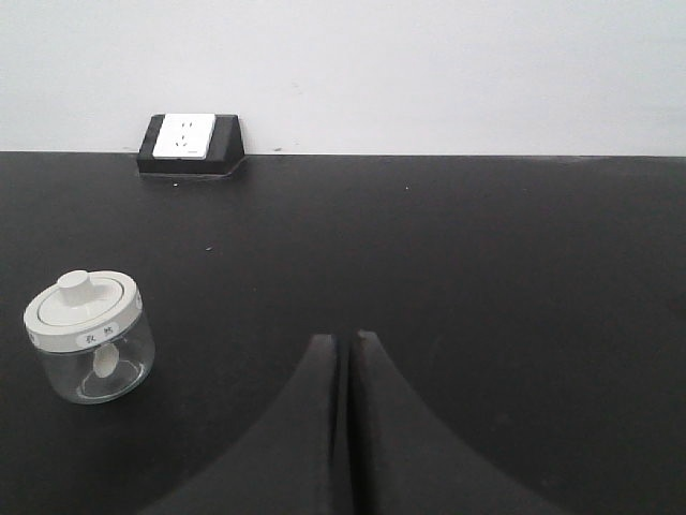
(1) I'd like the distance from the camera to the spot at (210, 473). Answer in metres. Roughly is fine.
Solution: Close to 0.07 m.
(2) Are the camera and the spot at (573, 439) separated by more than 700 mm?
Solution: no
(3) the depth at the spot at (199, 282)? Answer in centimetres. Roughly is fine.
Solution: I'd estimate 57 cm.
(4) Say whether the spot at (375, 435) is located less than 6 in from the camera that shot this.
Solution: yes
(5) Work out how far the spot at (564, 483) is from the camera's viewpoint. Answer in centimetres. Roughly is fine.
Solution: I'd say 34 cm.
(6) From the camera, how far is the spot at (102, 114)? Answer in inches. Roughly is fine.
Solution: Approximately 36 in.
